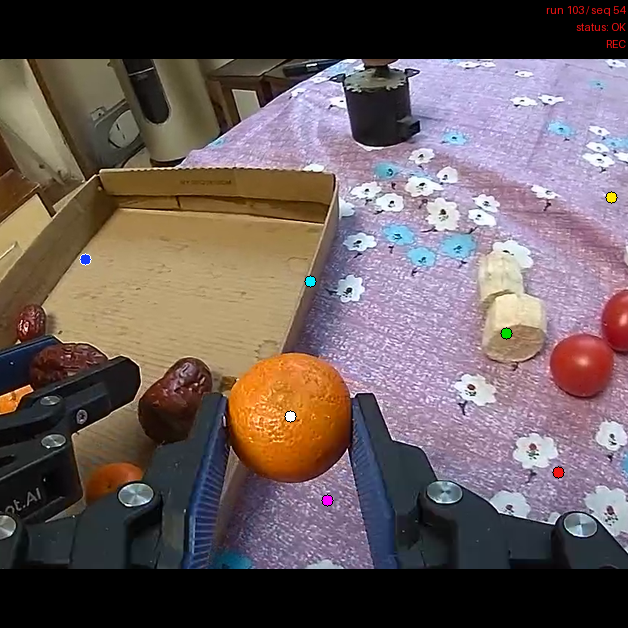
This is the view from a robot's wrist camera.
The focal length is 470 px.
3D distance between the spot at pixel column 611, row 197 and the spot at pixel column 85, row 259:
39.9 centimeters
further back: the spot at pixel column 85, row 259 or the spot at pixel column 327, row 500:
the spot at pixel column 85, row 259
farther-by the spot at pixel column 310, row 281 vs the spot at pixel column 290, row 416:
13.6 centimeters
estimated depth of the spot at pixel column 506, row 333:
21.0 centimeters
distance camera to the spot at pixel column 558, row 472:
17.9 centimeters
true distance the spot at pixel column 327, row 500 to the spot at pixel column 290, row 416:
10.5 centimeters
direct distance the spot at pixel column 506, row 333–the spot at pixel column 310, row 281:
10.4 centimeters
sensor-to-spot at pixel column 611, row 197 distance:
28.7 centimeters
